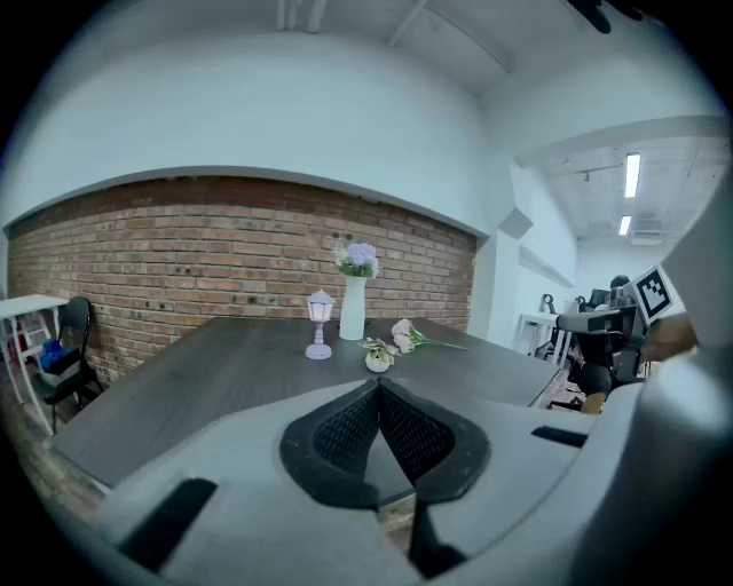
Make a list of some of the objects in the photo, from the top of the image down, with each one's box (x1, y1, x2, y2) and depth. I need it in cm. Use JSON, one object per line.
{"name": "purple flower bouquet", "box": [336, 243, 379, 278], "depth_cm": 52.2}
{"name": "white vase", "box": [340, 276, 366, 340], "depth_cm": 62.5}
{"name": "purple lantern lamp", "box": [305, 290, 334, 359], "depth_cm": 43.7}
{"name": "pale pink artificial flower", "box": [392, 319, 412, 336], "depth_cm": 61.6}
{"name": "pale pink artificial flower", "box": [394, 333, 413, 354], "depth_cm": 56.7}

